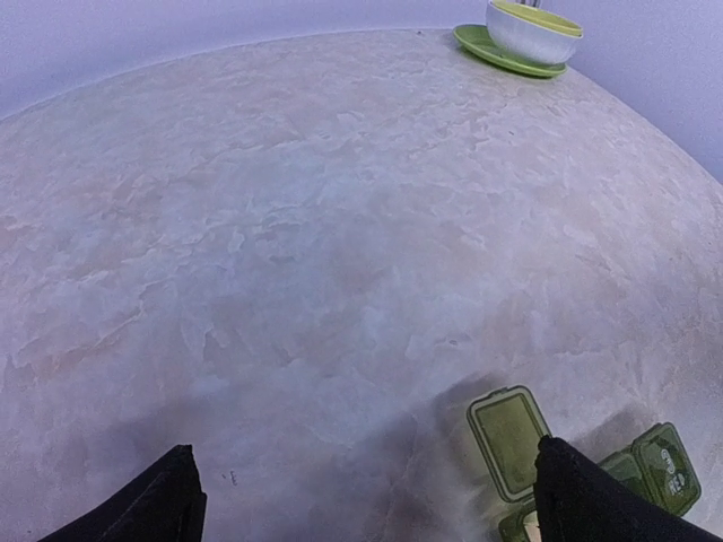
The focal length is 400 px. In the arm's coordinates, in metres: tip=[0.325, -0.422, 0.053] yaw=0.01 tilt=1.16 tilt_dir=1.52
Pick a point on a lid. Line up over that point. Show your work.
Lid: at (505, 420)
Spot straight below the gripper: (351, 494)
Gap right in the image ≈ 0.054 m
Gap up in the image ≈ 0.021 m
Image right, in the arm's axes = (cos(yaw), sin(yaw)) = (cos(0.01), sin(0.01)) = (1.000, 0.010)
Image up, in the arm's axes = (-sin(yaw), cos(yaw)) = (-0.010, 1.000)
Move = gap right · image right + gap up · image up = 0.054 · (1.000, 0.010) + 0.021 · (-0.010, 1.000) = (0.054, 0.022) m
New position = tip + move = (0.325, -0.422) + (0.054, 0.022) = (0.379, -0.400) m
Distance to move = √(0.054² + 0.022²) = 0.058 m
Lined up already (within 0.02 m)? 0.058 ≥ 0.02, so no
